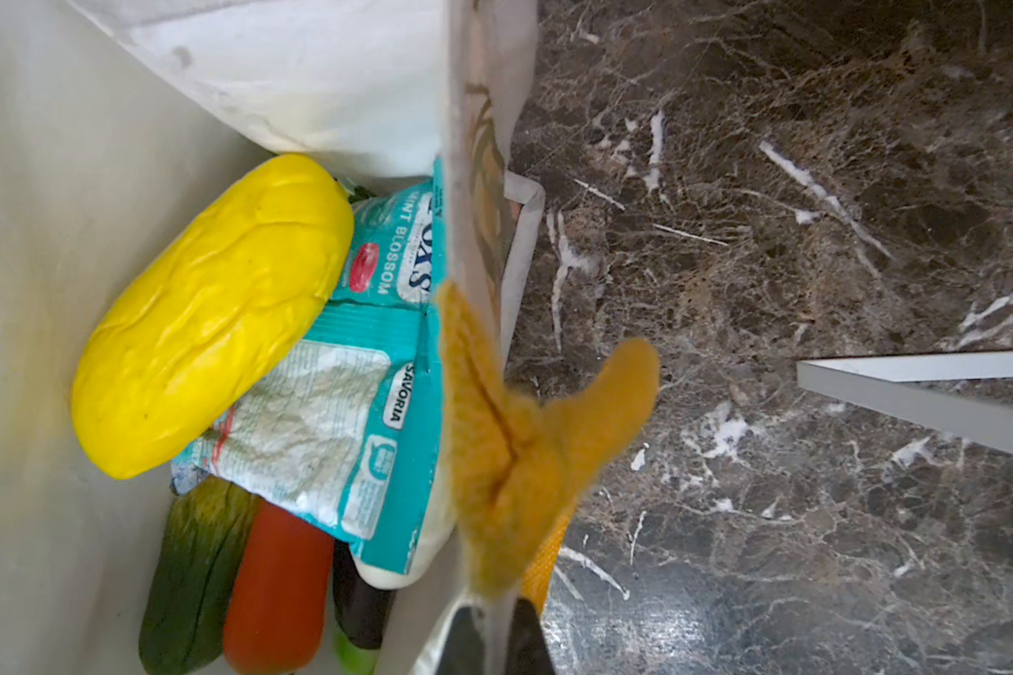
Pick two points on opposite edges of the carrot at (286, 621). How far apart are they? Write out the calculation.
Physical size ≈ 4.1 cm
Opposite edges: (229, 607), (322, 630)
Size in pixels = √((322 - 229)² + (630 - 607)²) = 96 px
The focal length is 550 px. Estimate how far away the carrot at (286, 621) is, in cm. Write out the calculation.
Depth = focal length · physical size / size in pixels = 550 · 4.1 / 96 = 23.5 cm
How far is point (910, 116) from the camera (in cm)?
28.0
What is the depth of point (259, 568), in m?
0.24
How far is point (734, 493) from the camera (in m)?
0.29
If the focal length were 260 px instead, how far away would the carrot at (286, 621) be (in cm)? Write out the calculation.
Depth = focal length · physical size / size in pixels = 260 · 4.1 / 96 = 11.1 cm
